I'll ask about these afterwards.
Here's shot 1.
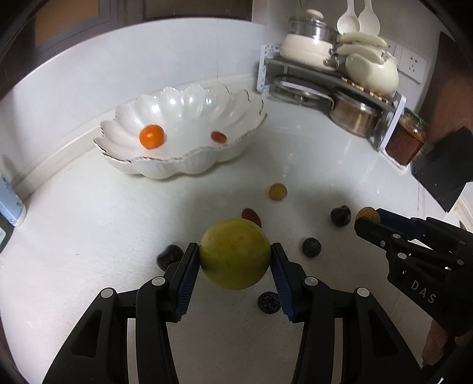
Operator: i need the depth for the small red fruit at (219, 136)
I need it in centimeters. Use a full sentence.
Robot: The small red fruit at (219, 136) is at a depth of 29.0 cm.
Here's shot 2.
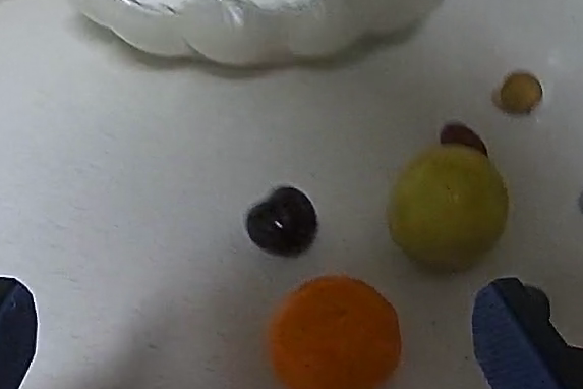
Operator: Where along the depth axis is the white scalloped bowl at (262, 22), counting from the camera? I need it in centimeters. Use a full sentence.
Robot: Measured from the camera, the white scalloped bowl at (262, 22) is 30.3 cm away.
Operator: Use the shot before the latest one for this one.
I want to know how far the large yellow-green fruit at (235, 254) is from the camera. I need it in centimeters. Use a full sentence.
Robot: From the lens, the large yellow-green fruit at (235, 254) is about 9.5 cm away.
